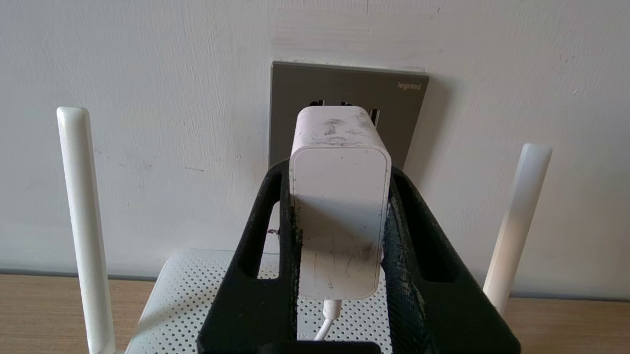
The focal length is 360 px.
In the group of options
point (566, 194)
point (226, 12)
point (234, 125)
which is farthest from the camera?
point (566, 194)

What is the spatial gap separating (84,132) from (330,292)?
0.477 feet

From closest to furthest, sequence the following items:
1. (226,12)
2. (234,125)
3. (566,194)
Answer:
1. (226,12)
2. (234,125)
3. (566,194)

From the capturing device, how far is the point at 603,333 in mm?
283

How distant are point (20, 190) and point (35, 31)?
0.12 metres

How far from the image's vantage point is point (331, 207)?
11.2 centimetres

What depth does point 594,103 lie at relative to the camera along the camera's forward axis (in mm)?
235

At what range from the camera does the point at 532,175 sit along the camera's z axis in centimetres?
19.4

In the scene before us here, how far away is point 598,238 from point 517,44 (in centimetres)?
19.9

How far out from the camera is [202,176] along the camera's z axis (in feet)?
0.82

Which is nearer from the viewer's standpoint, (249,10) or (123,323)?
(249,10)

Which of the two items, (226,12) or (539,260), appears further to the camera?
(539,260)

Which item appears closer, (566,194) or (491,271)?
(491,271)

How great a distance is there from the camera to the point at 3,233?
0.27 metres

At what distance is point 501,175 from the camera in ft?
0.86

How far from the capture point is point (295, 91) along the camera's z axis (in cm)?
21.0

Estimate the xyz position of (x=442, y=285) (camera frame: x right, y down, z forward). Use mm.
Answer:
(28, 24, 80)

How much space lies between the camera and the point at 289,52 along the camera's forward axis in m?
0.21

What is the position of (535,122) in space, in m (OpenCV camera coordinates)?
(0.145, -0.036, 0.241)

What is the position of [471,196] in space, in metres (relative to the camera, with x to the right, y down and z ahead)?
(0.118, 0.015, 0.274)

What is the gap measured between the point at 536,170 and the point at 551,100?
6.9 centimetres

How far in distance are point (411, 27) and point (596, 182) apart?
192mm

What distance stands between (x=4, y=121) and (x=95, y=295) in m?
0.13
